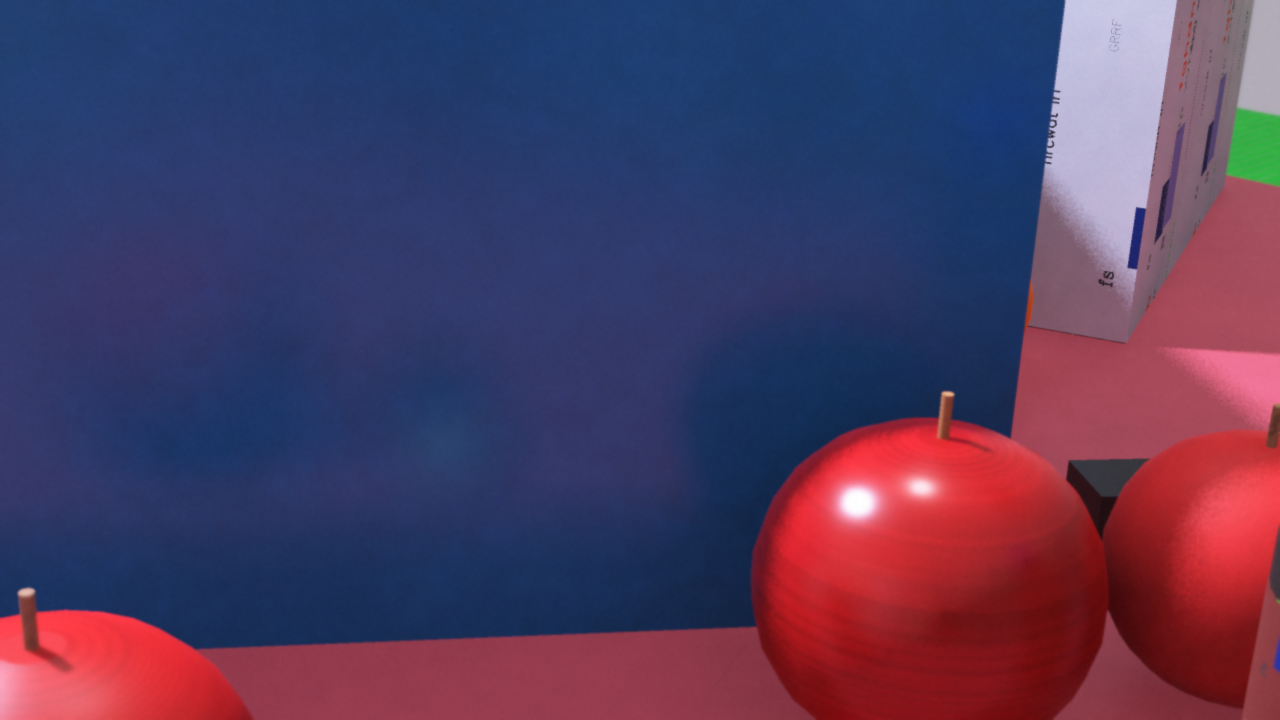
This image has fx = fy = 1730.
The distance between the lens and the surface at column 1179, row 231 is 75 centimetres.
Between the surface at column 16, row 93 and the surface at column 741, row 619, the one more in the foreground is the surface at column 16, row 93.
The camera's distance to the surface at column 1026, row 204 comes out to 41 centimetres.
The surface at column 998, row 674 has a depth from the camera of 35 centimetres.
